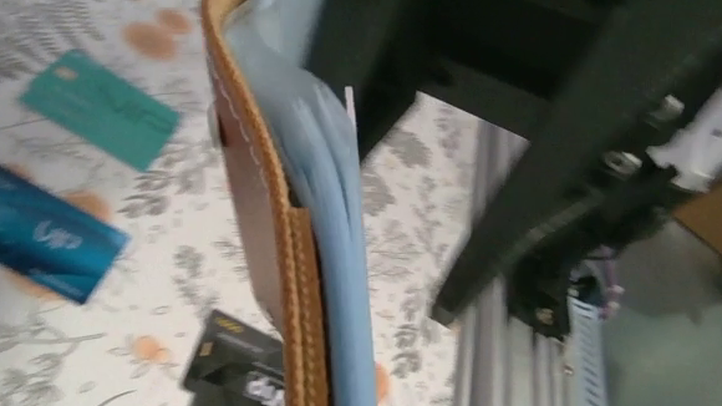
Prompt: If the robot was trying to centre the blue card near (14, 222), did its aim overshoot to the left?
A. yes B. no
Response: B. no

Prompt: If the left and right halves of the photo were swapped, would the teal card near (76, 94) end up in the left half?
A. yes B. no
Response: B. no

